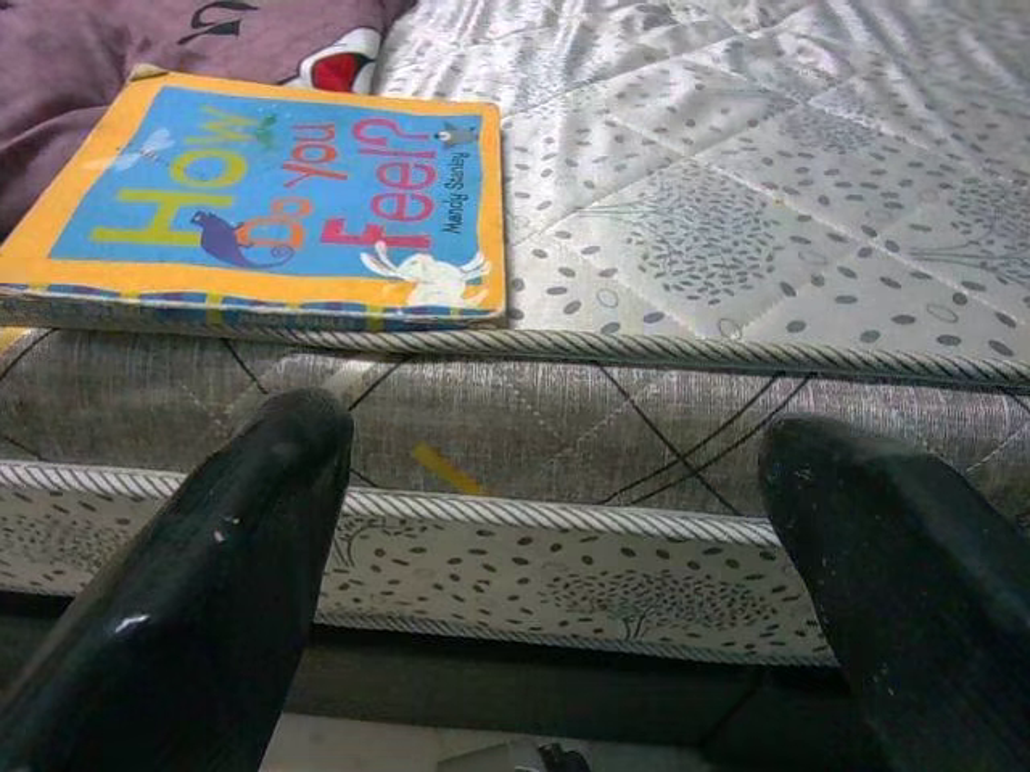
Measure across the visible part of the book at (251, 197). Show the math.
Physical size ≈ 18.6 cm
Edge pixels: (52, 183), (503, 215)
Size in the image = sqrt((503 - 52)^2 + (215 - 183)^2) = 452 px
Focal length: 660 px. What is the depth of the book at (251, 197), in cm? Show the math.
Distance = focal length * physical size / size in the image = 660 * 18.6 / 452 = 27.2 cm
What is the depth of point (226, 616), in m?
0.061
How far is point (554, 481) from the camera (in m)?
0.253
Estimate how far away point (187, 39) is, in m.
0.382
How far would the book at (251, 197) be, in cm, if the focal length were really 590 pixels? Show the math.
Distance = focal length * physical size / size in the image = 590 * 18.6 / 452 = 24.3 cm
